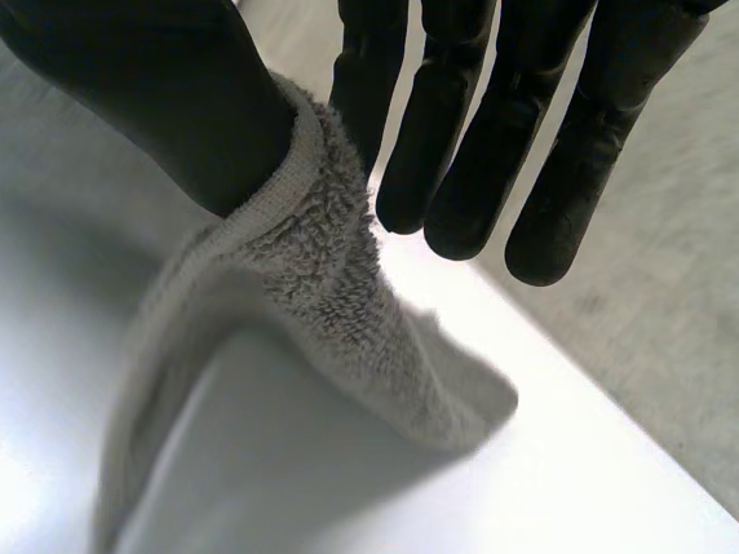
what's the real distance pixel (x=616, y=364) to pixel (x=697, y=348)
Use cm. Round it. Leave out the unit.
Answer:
9
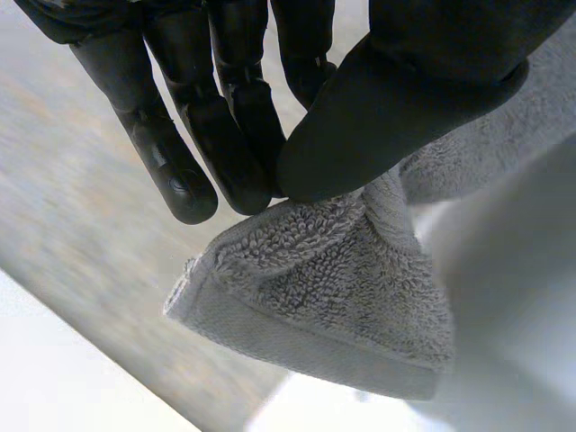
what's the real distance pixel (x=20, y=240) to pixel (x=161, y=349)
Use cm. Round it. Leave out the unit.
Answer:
28
